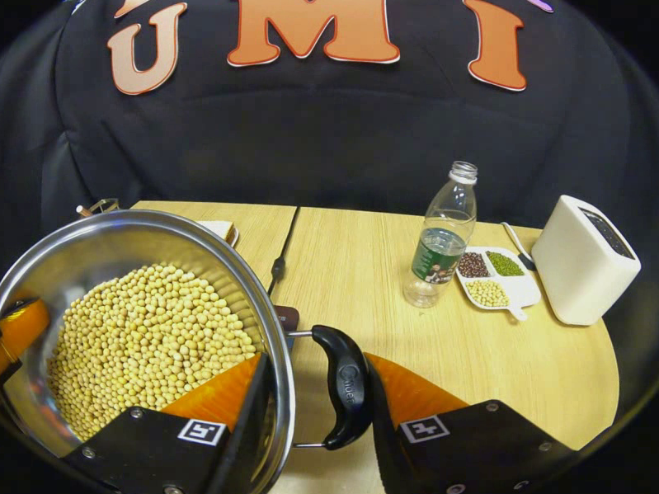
How far does the camera sit from point (423,121)? No need to be exact.
Answer: 47cm
ok so point (308,82) and point (144,162), which one is further away from the camera in this shot
Answer: Point (144,162)
Need to know the nearer one: point (284,70) or point (435,186).
Answer: Point (284,70)
I want to know how far point (345,191) is from the camera. No need to be exact.
Answer: 58cm
Report the depth value at point (224,157). No need to be exact.
Answer: 55cm
